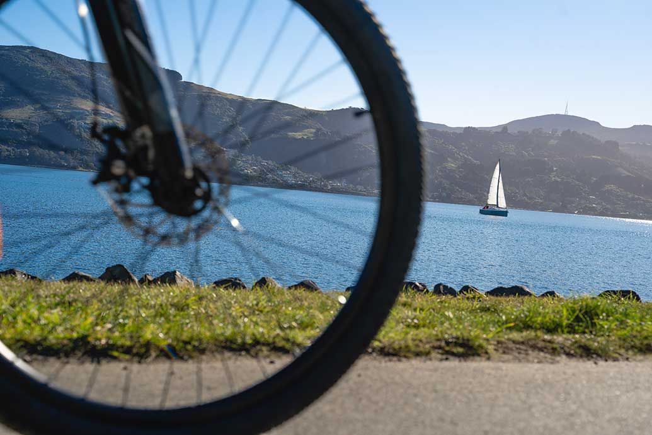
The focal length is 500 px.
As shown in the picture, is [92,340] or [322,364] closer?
[322,364]

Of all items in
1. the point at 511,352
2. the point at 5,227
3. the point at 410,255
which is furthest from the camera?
the point at 5,227

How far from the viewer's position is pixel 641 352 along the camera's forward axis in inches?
110

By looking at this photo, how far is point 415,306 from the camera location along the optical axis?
394 cm

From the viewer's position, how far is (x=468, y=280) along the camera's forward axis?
148ft

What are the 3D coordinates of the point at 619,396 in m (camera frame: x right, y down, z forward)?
(1.25, 0.76, 2.10)

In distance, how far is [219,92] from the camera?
9.61ft

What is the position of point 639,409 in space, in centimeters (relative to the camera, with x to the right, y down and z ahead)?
(127, 77, 200)

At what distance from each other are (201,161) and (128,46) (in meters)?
0.38

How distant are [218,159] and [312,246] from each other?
46964 millimetres

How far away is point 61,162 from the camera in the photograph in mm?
4645

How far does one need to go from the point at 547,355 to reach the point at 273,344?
1.43 meters

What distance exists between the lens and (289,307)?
317cm

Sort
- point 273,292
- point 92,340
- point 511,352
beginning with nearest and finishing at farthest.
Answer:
point 92,340, point 511,352, point 273,292

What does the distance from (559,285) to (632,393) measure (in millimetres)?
50340

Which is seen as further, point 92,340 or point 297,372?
point 92,340

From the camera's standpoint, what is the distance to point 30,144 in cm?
229

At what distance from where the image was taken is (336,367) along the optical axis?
4.17 feet

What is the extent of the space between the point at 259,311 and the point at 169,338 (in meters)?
0.94

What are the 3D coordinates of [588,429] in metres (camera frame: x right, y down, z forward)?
(0.95, 0.76, 1.79)

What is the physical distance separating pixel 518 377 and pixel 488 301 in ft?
9.45

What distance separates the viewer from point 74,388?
5.90ft

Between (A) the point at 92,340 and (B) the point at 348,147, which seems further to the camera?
(B) the point at 348,147
